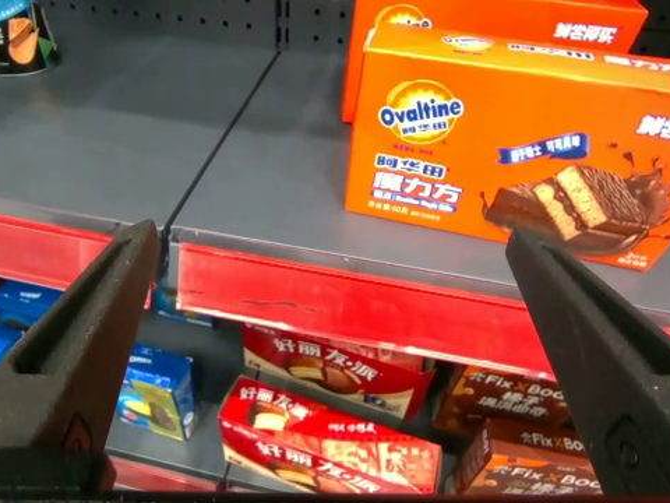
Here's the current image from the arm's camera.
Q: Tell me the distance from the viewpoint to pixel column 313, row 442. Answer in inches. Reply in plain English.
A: Looking through the camera, pixel column 313, row 442 is about 19.7 in away.
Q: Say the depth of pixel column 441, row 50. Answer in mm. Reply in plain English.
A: The camera is separated from pixel column 441, row 50 by 221 mm.
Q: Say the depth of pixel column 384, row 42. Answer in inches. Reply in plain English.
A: Pixel column 384, row 42 appears at a camera distance of 8.8 in.
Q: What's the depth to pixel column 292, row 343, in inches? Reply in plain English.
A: Pixel column 292, row 343 appears at a camera distance of 24.1 in.
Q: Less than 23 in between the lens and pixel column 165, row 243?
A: yep
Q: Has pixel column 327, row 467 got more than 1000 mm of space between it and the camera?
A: nope
